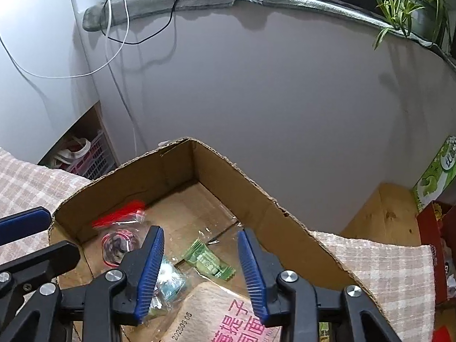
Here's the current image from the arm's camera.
If the camera's near clipping plane were pushed steadily outward, which of the bread packet at (220, 340) or the green candy at (209, 261) would get clipped first? The bread packet.
A shout from the camera bounces off each object. Which of the bread packet at (220, 340) or the green candy at (209, 261) sends its echo back quicker? The bread packet.
